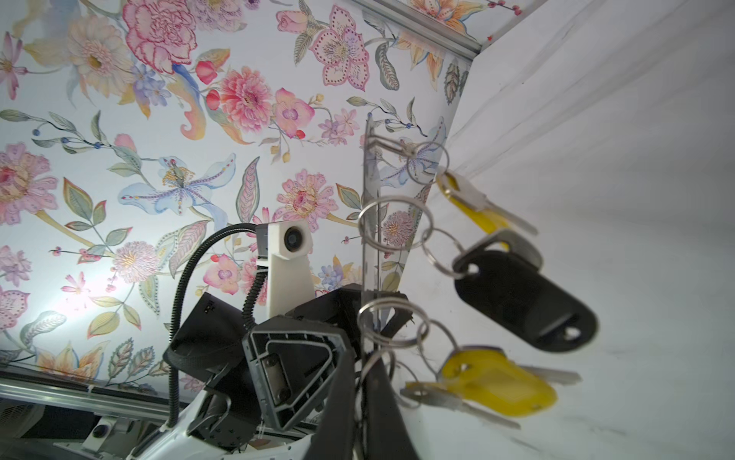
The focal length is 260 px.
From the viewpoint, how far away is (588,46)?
1.033 ft

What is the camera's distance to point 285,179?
638 mm

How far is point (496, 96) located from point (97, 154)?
0.846 meters

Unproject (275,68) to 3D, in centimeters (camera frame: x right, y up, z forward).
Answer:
(-19.4, 32.7, 60.2)

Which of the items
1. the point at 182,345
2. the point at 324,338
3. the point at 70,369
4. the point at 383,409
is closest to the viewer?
the point at 383,409

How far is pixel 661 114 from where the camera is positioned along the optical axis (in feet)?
0.737

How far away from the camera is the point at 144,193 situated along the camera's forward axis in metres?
0.594

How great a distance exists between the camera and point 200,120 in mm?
593

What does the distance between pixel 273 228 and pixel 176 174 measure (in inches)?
20.81

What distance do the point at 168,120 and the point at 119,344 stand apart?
521 mm

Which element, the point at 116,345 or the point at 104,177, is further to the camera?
the point at 116,345

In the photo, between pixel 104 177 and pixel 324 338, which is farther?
pixel 104 177

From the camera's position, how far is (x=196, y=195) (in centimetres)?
61.2

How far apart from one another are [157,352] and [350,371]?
800 millimetres

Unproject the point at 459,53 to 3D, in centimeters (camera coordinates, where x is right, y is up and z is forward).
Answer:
(25.4, 38.5, 64.6)

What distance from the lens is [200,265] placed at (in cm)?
63.3

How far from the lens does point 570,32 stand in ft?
1.139

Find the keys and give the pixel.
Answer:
[497,388]
